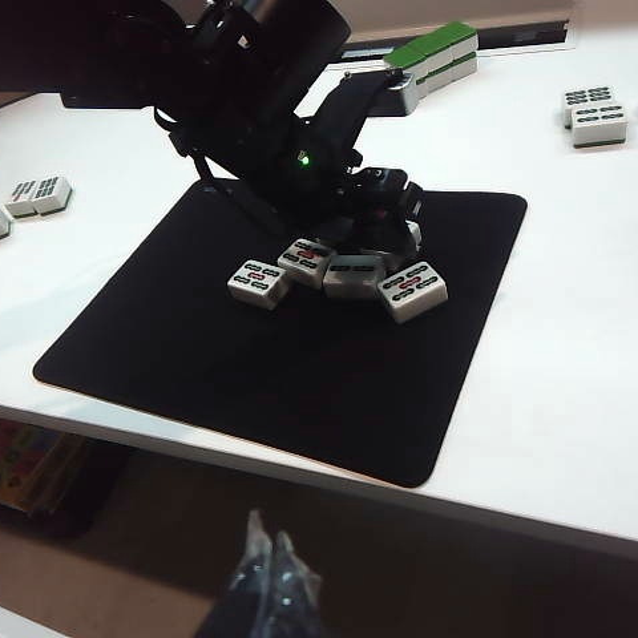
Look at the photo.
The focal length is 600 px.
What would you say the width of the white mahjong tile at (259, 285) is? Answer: 4.9 centimeters
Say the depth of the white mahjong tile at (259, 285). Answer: 49.9 centimeters
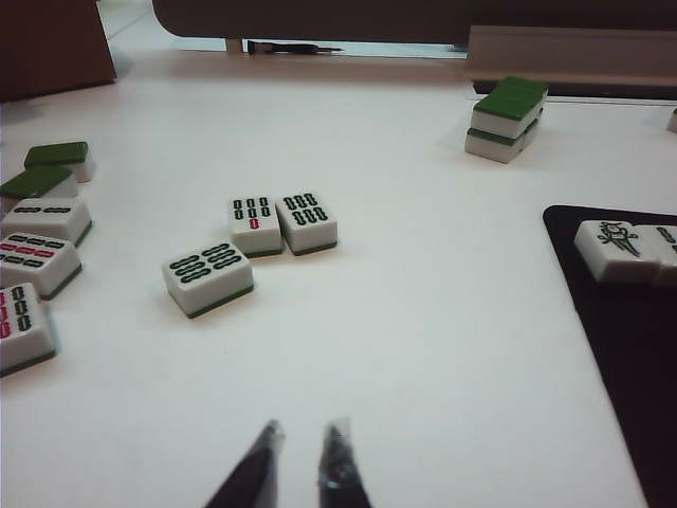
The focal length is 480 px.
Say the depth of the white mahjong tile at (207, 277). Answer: 27.8 centimeters
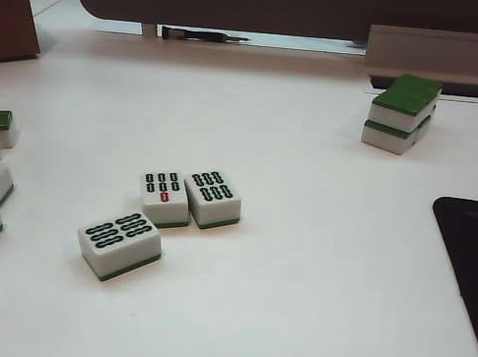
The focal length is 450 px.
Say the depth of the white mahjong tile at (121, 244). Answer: 27.9 centimeters
